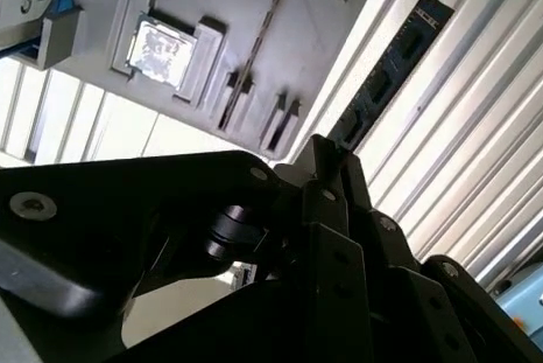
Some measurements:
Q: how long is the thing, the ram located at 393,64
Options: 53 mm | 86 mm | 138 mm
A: 53 mm
